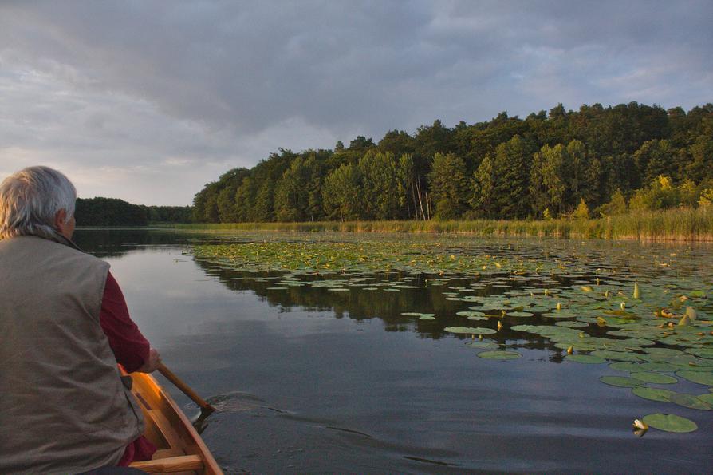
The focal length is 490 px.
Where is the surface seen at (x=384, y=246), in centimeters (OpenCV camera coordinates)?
(102, 31, 1755)

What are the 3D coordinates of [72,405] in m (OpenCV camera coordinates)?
(-0.87, 0.52, 1.50)

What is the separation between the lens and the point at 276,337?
4879mm

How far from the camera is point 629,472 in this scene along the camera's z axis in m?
2.32

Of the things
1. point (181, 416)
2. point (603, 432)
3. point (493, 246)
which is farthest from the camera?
point (493, 246)

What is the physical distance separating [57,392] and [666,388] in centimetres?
348

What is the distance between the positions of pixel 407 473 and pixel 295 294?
5167 millimetres

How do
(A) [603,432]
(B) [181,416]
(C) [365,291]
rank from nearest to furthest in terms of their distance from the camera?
(B) [181,416], (A) [603,432], (C) [365,291]

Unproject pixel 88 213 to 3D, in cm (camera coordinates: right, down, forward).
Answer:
(-4336, -388, 7925)

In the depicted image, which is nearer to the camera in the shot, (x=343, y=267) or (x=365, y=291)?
(x=365, y=291)

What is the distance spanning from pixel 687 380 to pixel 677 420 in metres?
0.80

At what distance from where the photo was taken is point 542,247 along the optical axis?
16.8 metres

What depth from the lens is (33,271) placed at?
1477 mm

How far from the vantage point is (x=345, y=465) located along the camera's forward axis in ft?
8.03

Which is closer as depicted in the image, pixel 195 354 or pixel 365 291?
pixel 195 354

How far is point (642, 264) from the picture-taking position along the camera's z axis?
1009 cm

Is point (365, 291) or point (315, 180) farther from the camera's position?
point (315, 180)

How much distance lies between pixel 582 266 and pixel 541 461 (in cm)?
839

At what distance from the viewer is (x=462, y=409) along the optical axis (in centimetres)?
307

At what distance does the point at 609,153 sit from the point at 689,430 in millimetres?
54862

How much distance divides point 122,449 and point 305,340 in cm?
312

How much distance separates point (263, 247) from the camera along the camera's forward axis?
17.3m

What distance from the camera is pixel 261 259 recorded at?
1291 cm
